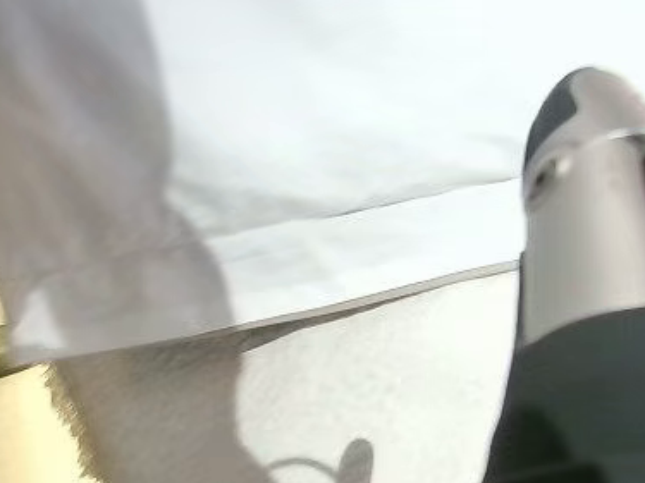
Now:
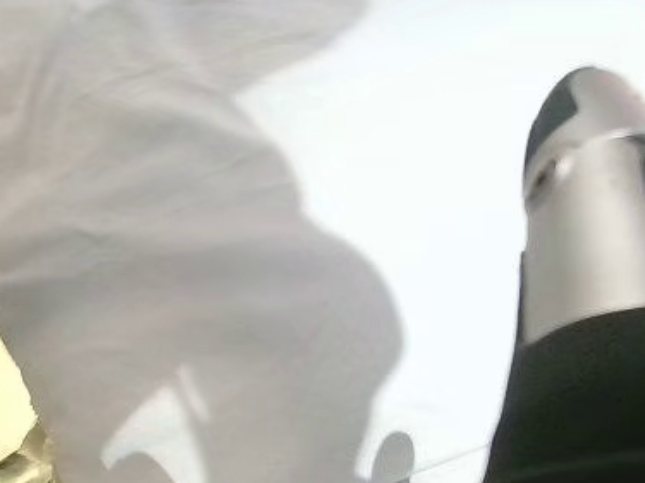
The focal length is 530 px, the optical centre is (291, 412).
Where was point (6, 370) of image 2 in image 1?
hidden
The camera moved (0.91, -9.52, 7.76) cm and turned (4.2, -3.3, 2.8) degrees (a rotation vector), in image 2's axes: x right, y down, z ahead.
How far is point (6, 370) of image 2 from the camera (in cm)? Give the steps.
In image 1: hidden, so can't triangulate
Depth by eye ≈ 63.9 cm
